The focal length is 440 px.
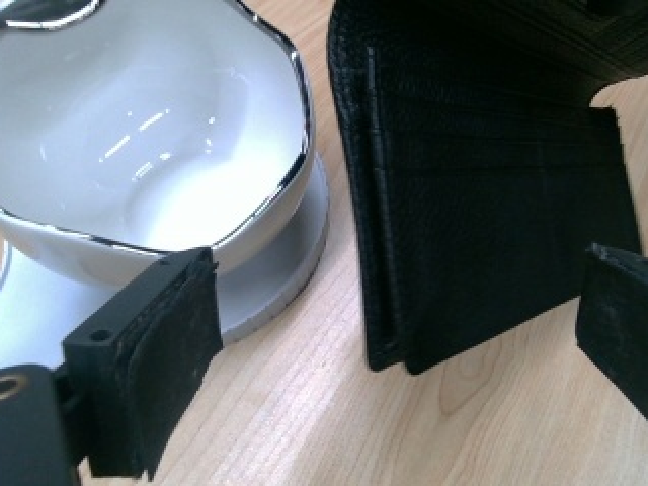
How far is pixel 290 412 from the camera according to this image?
19.8 cm

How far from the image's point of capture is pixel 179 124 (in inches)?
9.65

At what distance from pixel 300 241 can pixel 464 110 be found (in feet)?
0.37

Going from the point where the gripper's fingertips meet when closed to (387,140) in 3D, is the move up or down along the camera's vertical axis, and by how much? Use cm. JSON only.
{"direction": "up", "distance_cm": 3.5}

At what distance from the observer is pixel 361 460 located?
187mm

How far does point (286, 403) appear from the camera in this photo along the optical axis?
200 mm

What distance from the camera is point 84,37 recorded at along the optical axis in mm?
178

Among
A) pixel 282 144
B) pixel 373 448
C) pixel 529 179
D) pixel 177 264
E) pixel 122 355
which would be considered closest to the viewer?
pixel 122 355

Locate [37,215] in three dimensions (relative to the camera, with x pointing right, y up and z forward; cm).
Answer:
(-11.3, 1.1, 18.0)

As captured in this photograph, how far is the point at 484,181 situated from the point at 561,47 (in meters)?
0.07

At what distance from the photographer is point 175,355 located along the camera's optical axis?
78 mm

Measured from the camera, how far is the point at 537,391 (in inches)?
7.78

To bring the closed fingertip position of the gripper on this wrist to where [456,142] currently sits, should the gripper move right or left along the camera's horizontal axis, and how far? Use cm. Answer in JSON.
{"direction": "right", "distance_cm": 2.5}

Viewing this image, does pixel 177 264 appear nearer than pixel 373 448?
Yes

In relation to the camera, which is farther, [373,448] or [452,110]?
[373,448]

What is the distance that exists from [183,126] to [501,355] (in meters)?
0.20

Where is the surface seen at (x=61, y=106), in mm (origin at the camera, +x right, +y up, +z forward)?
(-111, 58, 193)

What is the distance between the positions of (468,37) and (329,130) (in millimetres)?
150

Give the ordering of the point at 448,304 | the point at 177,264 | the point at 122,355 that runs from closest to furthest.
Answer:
the point at 122,355 → the point at 177,264 → the point at 448,304

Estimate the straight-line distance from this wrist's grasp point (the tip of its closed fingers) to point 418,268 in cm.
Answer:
1.2

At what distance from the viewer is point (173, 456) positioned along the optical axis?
0.19 meters

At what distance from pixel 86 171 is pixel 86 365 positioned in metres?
0.18

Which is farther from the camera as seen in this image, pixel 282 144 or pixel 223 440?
pixel 282 144

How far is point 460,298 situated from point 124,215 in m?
0.18

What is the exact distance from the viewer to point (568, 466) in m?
0.18

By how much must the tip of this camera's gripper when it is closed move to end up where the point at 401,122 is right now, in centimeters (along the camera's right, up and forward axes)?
(0.5, 4.1, 0.9)

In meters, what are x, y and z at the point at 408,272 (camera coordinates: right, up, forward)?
(0.023, -0.008, 0.118)
